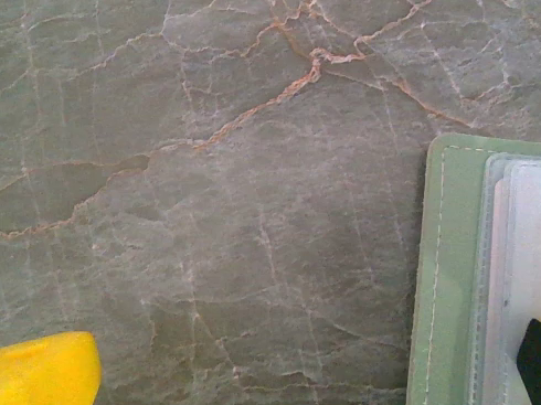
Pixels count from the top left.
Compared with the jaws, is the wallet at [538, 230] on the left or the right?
Right

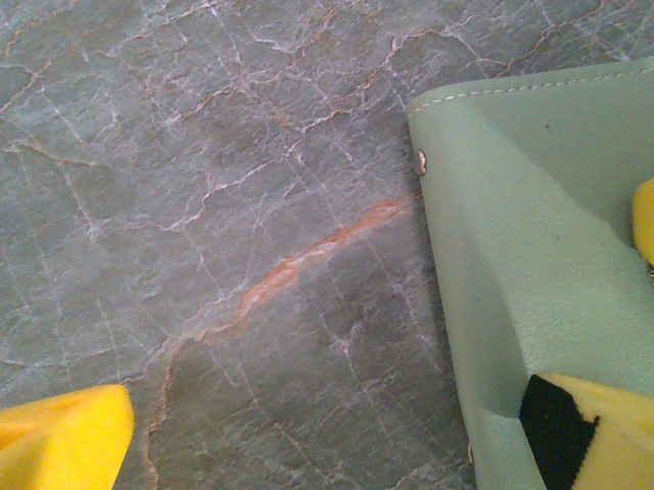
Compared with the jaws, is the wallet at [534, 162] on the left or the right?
Right

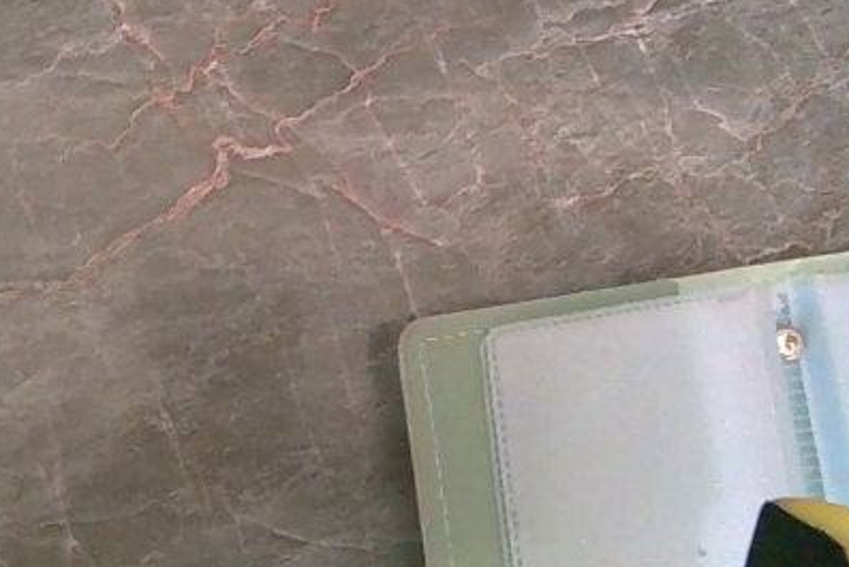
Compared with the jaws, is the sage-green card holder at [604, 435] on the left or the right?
Right

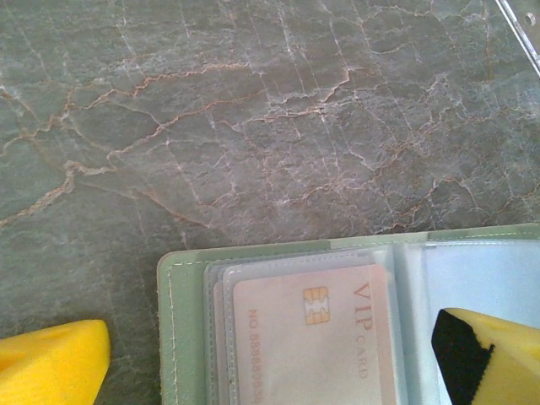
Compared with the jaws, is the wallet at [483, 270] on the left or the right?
Right

